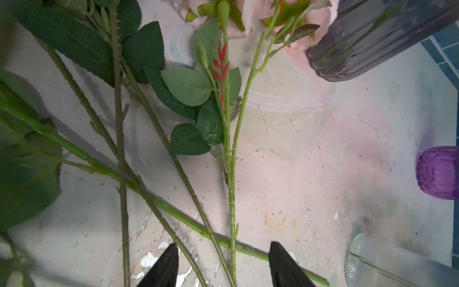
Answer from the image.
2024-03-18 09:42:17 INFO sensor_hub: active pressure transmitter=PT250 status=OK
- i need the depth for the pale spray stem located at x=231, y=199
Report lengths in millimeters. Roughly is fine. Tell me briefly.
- It's about 149 mm away.
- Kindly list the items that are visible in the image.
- Flower stems, green leaves, pink petals, translucent vessels, gripper fingertips
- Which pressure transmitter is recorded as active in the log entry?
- PT250
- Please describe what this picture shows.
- Several leafy flower stems lie on a pale, stained surface beside clear and purple translucent vessels, with two dark gripper fingertips visible at the bottom edge.
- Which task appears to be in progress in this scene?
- Possibly arranging flowers in vases
